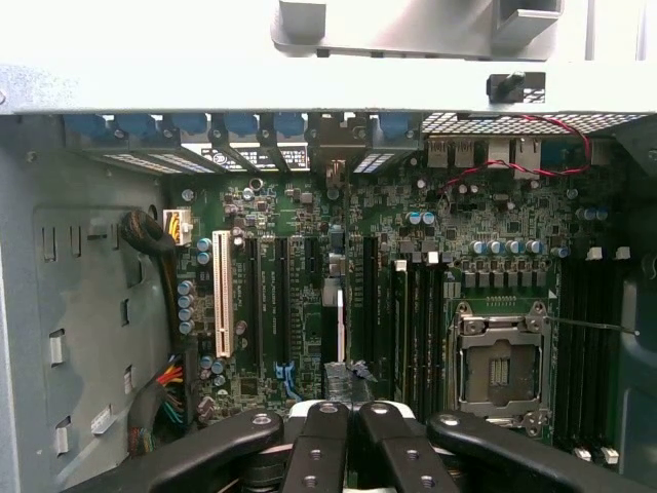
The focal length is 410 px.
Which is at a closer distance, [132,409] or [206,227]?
[132,409]

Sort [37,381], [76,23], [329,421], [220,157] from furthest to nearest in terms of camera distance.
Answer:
[76,23] > [220,157] > [37,381] > [329,421]

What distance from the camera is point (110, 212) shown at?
208mm

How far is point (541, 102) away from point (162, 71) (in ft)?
0.41

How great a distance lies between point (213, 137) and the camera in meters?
0.17

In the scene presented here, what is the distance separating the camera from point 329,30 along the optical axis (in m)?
0.28

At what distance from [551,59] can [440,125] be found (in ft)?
0.47

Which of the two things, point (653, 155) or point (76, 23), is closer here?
point (653, 155)

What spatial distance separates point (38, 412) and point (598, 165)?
0.35 meters

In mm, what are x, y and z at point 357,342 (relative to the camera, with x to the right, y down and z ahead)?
(21, 65, 287)

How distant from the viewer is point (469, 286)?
0.28 metres

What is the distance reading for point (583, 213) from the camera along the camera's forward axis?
0.28 metres

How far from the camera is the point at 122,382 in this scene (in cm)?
22.1

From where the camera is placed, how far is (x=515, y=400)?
0.29 meters

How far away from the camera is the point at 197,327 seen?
0.28 metres

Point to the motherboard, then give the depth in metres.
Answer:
[493, 226], 0.286 metres

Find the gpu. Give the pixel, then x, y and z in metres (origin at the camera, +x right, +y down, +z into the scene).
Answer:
(334, 318), at (0.003, 0.035, 0.212)

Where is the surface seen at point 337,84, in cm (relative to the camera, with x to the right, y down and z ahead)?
(0.3, -5.4, 13.0)

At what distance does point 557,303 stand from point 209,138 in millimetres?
264
